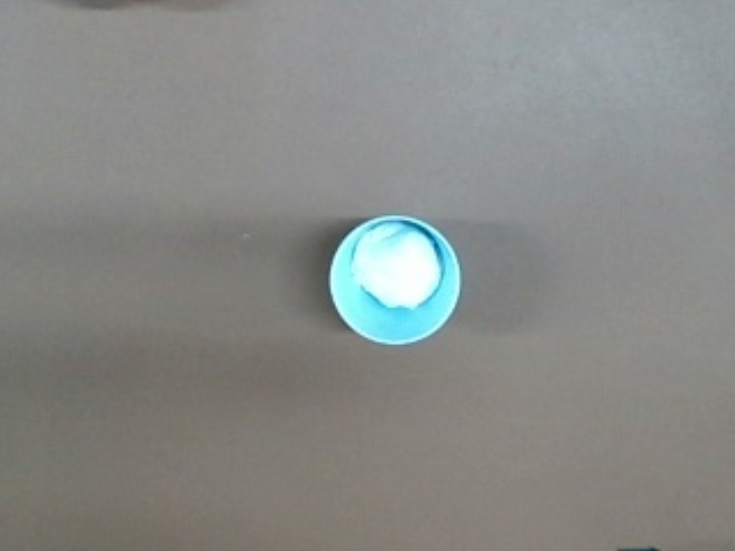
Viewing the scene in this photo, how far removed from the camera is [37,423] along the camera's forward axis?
64.2 centimetres

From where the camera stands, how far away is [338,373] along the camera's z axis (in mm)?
622

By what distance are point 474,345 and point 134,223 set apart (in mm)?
246

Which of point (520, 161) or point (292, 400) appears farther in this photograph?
point (292, 400)

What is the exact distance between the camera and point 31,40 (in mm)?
590

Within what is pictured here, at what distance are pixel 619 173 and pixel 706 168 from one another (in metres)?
0.058

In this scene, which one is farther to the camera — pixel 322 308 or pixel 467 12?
pixel 322 308

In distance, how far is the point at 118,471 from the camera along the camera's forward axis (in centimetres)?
64.5

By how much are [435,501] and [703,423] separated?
0.645ft

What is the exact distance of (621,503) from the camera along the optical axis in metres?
0.628

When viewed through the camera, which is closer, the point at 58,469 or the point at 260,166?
the point at 260,166

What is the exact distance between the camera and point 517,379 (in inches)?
24.21

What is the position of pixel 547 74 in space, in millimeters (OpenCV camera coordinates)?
(119, -132, 574)

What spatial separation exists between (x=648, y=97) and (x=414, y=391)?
254 mm

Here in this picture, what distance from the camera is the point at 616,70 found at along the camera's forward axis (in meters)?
0.570

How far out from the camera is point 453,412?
0.622 meters

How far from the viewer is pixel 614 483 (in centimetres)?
62.5

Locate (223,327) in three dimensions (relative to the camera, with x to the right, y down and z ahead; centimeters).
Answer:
(-9.8, 3.5, 62.0)

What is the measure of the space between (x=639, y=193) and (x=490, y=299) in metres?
0.123

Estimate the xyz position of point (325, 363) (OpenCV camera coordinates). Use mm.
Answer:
(-29, 61, 621)

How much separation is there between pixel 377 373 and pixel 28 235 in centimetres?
25.6
